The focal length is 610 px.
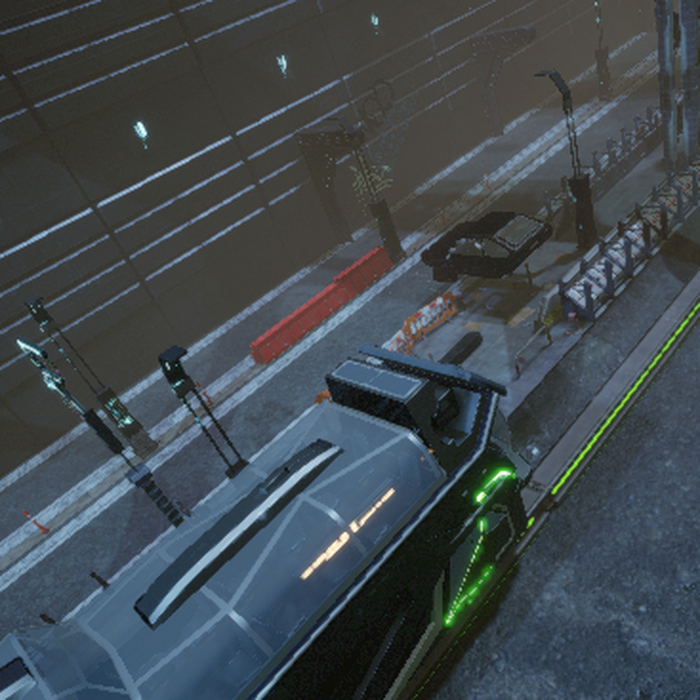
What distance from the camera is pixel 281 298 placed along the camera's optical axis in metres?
26.4

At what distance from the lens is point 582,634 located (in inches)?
421

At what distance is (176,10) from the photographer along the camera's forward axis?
928 inches

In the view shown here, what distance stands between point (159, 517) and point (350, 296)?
10.8 meters

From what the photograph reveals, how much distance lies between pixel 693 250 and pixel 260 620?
725 inches

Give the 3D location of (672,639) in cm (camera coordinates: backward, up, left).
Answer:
(-992, -529, -588)

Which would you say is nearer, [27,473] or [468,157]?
[27,473]

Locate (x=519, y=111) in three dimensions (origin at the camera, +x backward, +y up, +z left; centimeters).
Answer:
(-3624, 1368, -1007)

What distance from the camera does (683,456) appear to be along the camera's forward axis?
13.2m

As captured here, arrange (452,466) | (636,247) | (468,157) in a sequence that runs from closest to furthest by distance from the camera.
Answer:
(452,466)
(636,247)
(468,157)

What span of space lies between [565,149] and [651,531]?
2219cm

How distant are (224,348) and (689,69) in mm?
19286

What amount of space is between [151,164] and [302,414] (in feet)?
36.9

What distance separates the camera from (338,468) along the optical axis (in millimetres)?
11079

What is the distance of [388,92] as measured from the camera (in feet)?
97.3

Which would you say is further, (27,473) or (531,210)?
(531,210)

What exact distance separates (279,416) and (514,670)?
34.6ft

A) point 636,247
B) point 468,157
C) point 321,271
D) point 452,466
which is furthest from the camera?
point 468,157

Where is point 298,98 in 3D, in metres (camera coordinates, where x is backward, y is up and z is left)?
(-27.29, 10.25, 1.89)

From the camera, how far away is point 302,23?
26.7 m

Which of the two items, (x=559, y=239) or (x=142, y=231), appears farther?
(x=142, y=231)

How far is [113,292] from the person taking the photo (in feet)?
76.6

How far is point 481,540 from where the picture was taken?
1074 cm
